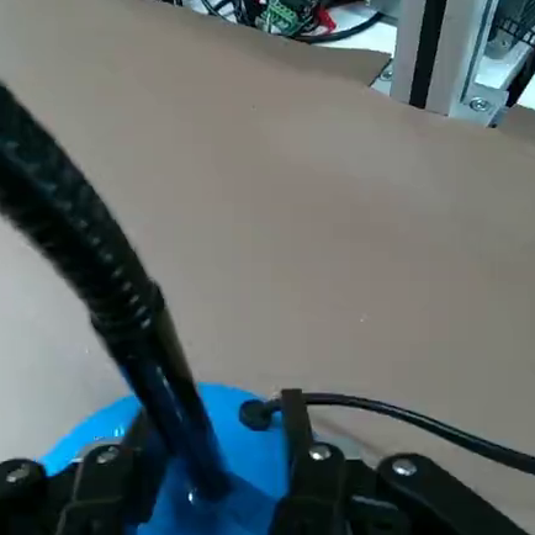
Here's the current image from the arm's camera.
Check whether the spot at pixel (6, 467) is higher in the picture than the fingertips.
No.
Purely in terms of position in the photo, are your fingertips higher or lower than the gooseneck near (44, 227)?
The fingertips are lower in the photo.
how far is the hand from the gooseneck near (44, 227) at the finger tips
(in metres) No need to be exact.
Around 0.12 metres, I'd say.
